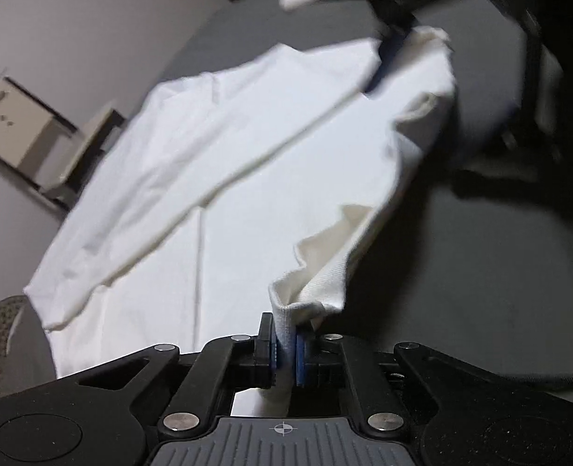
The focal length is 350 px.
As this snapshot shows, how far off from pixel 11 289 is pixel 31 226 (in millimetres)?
313

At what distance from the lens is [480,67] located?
0.763 ft

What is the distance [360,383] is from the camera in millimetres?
76

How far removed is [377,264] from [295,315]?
8.8cm

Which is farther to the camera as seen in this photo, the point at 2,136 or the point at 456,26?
the point at 2,136

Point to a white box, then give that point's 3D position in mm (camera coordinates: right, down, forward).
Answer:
(13, 133), at (-1220, -453, 1176)

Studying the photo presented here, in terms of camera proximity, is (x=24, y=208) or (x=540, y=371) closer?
(x=540, y=371)

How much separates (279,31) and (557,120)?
45.0 centimetres

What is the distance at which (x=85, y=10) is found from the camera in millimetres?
1428

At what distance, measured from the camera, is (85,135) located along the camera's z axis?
124.3 cm

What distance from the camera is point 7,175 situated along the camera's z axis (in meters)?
1.220

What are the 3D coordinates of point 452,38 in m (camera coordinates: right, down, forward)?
(0.158, -0.186, 0.270)

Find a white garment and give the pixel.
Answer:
(237, 174)

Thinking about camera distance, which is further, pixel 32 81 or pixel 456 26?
pixel 32 81

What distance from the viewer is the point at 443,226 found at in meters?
0.186

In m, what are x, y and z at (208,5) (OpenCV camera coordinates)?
(-0.559, -1.650, 2.124)

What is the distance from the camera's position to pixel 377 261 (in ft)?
0.649

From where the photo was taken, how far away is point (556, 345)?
0.124 m

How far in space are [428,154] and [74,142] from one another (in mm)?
1553
